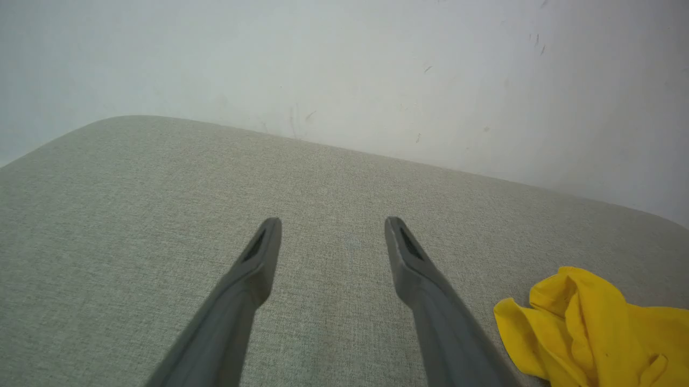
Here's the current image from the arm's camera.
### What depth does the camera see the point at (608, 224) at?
Roughly 369 mm.

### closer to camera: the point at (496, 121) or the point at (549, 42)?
The point at (549, 42).

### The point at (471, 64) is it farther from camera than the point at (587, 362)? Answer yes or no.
Yes.

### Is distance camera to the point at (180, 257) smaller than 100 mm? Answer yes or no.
No.

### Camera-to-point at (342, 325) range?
Roughly 180 mm.

